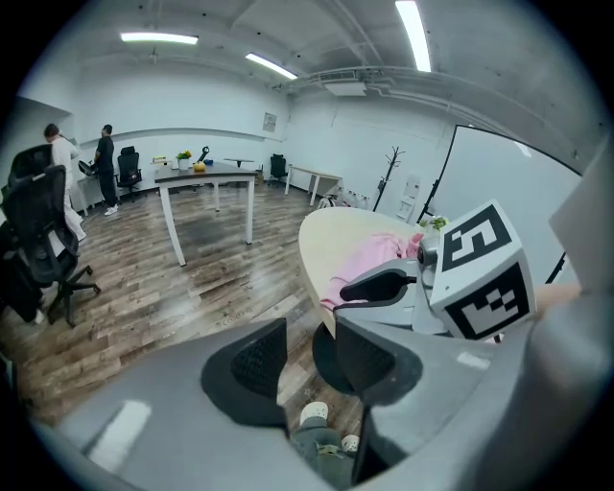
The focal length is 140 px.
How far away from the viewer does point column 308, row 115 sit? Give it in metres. Approx. 3.42 m
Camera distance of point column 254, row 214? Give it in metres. Approx. 2.24 m
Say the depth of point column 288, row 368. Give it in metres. Approx. 0.67 m
